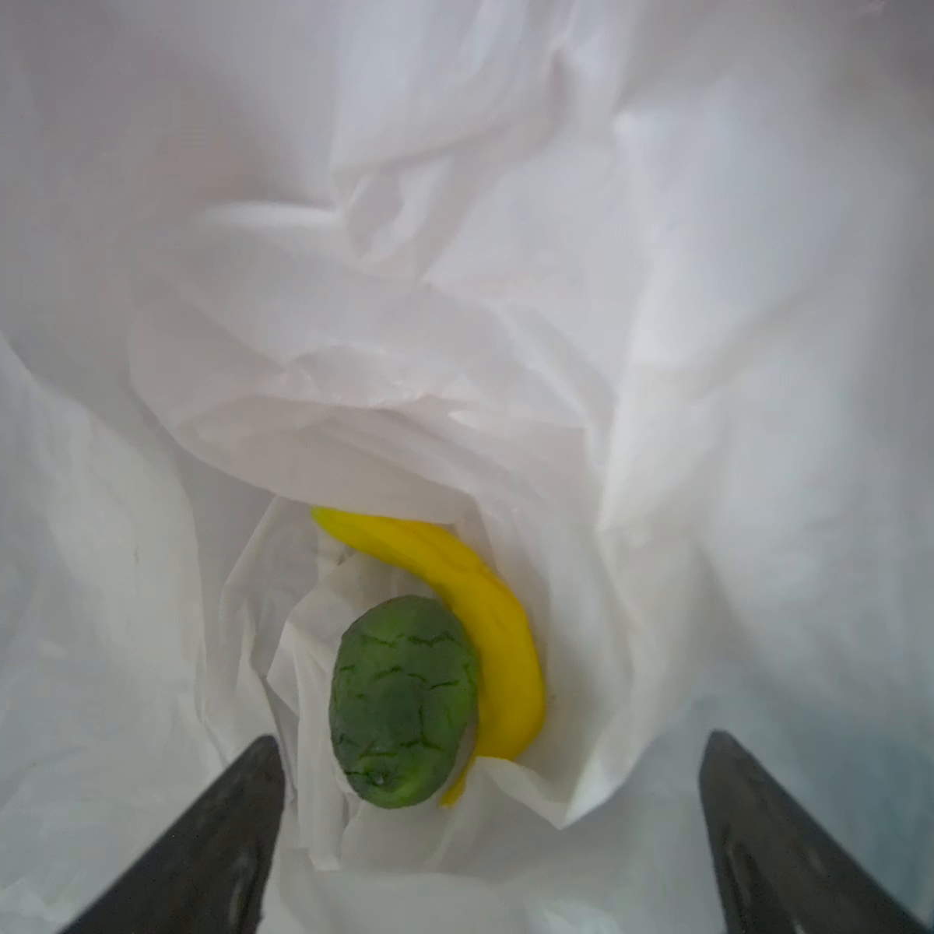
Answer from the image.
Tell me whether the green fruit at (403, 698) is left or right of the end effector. Easy: left.
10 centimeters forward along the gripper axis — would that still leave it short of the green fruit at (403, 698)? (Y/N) N
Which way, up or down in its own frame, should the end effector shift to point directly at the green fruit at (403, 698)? It's down.
